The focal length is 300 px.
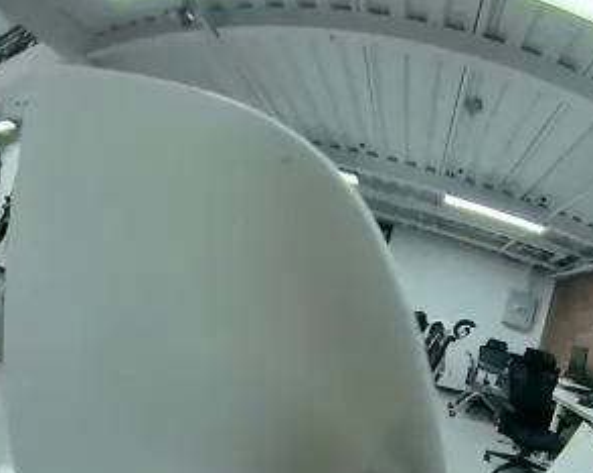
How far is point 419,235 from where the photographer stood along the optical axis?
4.623 m

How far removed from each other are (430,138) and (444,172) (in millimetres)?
682

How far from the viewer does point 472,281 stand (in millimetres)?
4116

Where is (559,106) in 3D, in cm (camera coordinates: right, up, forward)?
(176.0, 115.1, 177.4)

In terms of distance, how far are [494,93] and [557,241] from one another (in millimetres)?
2671

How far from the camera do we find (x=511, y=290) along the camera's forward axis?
12.625ft

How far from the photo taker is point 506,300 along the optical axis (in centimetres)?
383.1

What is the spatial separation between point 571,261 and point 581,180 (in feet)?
6.344

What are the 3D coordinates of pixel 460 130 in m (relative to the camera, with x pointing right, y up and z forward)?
(1.424, 1.097, 2.705)

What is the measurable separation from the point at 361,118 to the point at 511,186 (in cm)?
184.6

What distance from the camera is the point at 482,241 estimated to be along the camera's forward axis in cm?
412.4

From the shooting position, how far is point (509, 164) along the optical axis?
2.756 m

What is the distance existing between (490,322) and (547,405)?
2.075m

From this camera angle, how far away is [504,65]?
5.263 feet

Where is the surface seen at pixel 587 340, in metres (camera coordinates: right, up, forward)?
(3.516, -1.075, 2.470)

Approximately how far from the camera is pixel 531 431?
1.656 m

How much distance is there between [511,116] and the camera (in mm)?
2177
